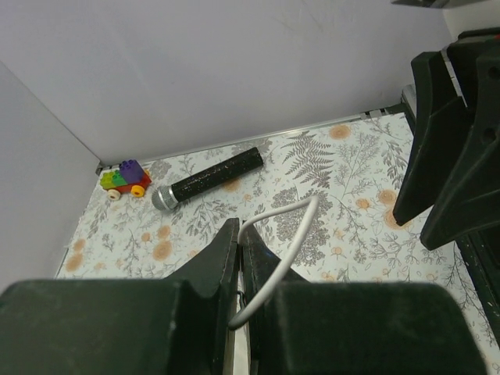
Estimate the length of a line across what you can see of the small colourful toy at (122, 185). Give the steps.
Physical size ~ 10.3 cm
Endpoints: (108, 194), (146, 170)
Size in pixels = sqrt((146 - 108)**2 + (194 - 170)**2) = 45 px
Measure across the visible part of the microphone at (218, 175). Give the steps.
Physical size ~ 22.9 cm
Endpoints: (152, 203), (261, 158)
Size in pixels = sqrt((261 - 152)**2 + (203 - 158)**2) = 118 px
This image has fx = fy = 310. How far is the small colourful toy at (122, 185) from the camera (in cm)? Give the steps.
Distance = focal length * physical size / size in pixels = 310 * 10.3 / 45 = 71.0 cm
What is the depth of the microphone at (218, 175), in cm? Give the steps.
Distance = focal length * physical size / size in pixels = 310 * 22.9 / 118 = 60.2 cm
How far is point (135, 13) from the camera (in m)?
0.51
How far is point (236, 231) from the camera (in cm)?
12.5
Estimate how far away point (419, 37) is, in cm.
53.3
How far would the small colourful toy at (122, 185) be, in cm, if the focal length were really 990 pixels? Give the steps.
Distance = focal length * physical size / size in pixels = 990 * 10.3 / 45 = 226.6 cm
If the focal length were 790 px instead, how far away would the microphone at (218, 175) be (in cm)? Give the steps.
Distance = focal length * physical size / size in pixels = 790 * 22.9 / 118 = 153.3 cm
